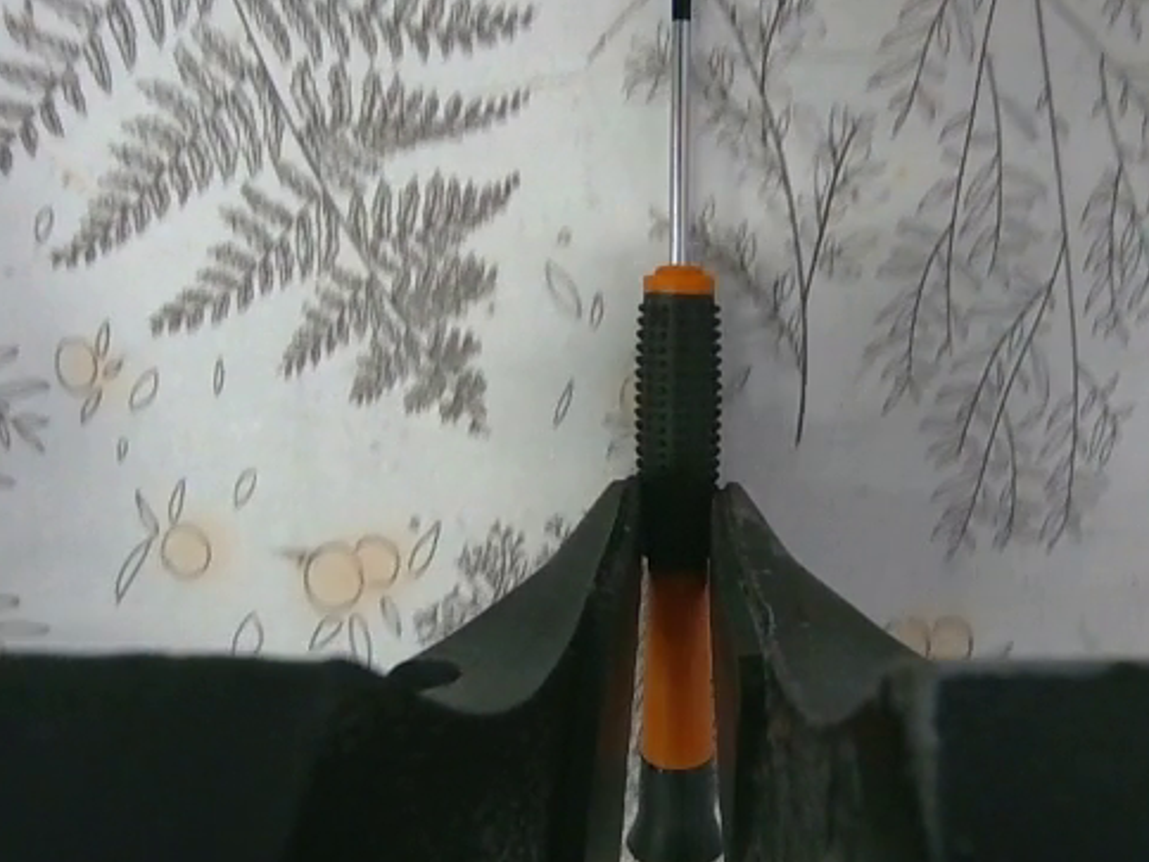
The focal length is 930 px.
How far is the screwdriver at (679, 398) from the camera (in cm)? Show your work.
True size ~ 1.2 cm
Edge pixels: (637, 398), (718, 398)
Apparent size = 718 - 637 = 81 px
Depth = focal length * true size / apparent size = 930 * 1.2 / 81 = 13.8 cm
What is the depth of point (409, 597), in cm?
15.3
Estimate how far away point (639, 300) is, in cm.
14.9
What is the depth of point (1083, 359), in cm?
15.4
